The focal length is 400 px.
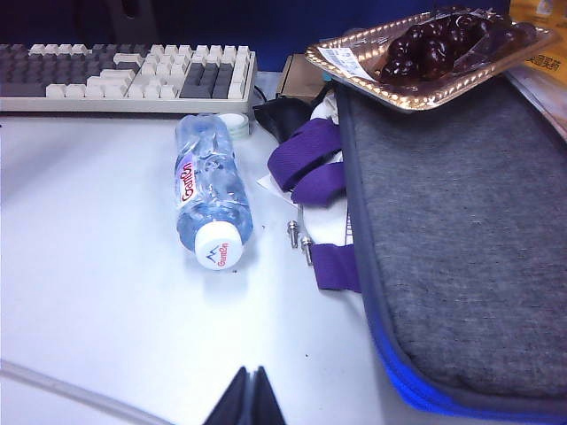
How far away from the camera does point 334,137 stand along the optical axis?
0.35 metres

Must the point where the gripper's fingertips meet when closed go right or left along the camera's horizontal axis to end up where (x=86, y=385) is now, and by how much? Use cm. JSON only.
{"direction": "left", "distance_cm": 10.5}

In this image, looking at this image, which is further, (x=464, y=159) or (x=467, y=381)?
(x=464, y=159)

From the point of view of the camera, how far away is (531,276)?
206 mm

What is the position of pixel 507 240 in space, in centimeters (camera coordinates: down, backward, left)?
(1.6, -22.7, -12.3)

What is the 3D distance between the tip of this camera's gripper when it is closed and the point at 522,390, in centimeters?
12.6

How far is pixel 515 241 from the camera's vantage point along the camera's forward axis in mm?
226

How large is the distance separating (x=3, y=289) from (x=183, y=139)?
0.18 meters

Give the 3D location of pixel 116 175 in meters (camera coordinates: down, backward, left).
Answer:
(-0.036, -0.406, 0.173)

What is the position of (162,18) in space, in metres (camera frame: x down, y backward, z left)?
(-0.297, -0.622, 0.194)

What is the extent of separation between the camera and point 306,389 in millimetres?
226

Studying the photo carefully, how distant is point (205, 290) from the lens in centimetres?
28.4

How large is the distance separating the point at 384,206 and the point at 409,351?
3.91 inches

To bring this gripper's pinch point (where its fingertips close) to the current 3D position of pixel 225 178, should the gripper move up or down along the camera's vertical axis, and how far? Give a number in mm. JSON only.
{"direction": "up", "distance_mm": 62}

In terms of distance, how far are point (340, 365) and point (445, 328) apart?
0.261ft

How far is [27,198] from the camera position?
373mm

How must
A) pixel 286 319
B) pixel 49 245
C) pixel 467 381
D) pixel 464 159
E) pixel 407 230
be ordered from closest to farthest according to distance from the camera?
pixel 467 381
pixel 407 230
pixel 286 319
pixel 464 159
pixel 49 245

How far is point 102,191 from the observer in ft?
1.25

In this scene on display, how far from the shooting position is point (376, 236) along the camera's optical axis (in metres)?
0.23

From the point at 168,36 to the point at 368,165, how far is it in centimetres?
50.3

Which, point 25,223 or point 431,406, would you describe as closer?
point 431,406

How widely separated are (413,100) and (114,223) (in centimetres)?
26.1

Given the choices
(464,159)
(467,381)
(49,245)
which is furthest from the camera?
(49,245)

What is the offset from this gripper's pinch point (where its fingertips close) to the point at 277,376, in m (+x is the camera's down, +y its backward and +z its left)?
(0.058, -0.136, -0.003)

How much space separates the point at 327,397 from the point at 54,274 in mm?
215

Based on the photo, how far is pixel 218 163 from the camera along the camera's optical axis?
314 mm
